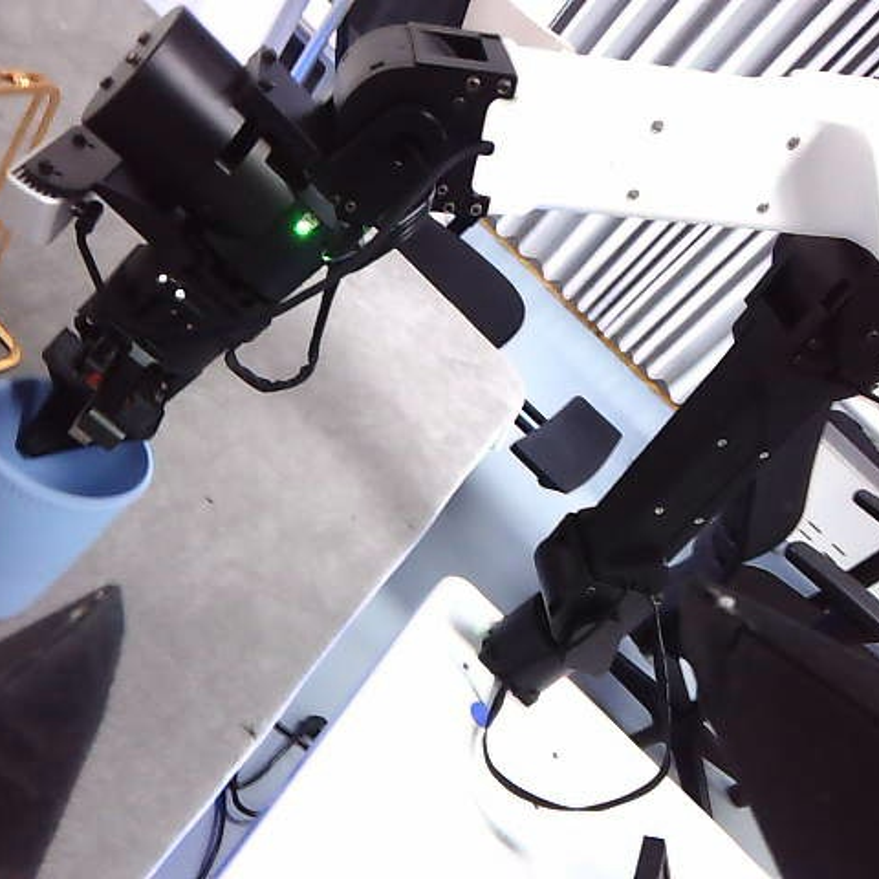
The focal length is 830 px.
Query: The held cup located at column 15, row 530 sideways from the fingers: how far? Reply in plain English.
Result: 0.17 metres to the left, more or less.
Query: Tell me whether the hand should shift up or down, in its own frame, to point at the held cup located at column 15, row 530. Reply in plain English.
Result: Move the gripper down.
